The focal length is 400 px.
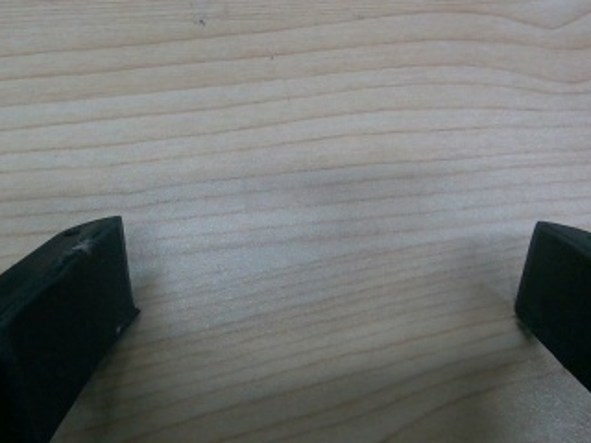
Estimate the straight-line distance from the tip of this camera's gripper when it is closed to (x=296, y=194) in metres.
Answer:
0.017

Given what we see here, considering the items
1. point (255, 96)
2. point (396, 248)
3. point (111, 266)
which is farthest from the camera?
point (255, 96)

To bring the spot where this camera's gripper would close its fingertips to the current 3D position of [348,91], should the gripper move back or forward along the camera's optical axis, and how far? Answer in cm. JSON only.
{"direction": "forward", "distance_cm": 2.1}

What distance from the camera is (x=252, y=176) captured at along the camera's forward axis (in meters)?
0.121

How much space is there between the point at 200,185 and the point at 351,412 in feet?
0.242

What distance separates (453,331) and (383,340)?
0.71 inches

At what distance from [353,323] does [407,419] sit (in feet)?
0.081

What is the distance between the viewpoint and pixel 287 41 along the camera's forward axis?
0.143m

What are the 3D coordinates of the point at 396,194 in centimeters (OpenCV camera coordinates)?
(3.0, -0.8, 11.8)

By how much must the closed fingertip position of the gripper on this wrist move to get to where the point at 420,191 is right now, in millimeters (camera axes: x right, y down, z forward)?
(30, -17, 5)

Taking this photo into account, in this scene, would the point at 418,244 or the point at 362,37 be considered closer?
the point at 418,244

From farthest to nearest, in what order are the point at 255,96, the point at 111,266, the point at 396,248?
the point at 255,96
the point at 396,248
the point at 111,266

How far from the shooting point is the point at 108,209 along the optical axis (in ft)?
0.378

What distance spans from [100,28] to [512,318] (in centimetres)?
16.4

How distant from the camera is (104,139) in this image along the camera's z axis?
4.94 inches

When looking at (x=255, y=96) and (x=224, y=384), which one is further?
(x=255, y=96)

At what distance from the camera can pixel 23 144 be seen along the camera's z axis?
124 mm

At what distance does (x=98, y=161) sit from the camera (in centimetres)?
12.2

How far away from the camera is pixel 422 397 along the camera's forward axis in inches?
3.77

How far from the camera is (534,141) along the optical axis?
0.127 m

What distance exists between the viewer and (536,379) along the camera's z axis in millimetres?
98

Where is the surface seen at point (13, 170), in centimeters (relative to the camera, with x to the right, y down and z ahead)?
(-8.7, -1.6, 12.0)

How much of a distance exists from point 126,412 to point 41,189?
70 mm

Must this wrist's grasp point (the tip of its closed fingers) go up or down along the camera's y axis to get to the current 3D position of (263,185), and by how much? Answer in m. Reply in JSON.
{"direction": "up", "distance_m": 0.018}

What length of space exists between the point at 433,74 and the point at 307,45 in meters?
0.045

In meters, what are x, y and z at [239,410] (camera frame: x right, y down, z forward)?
(-0.013, 0.045, 0.094)
